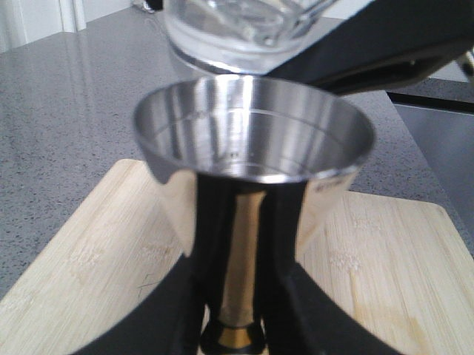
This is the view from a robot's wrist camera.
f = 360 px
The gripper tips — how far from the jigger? approx. 4.0cm
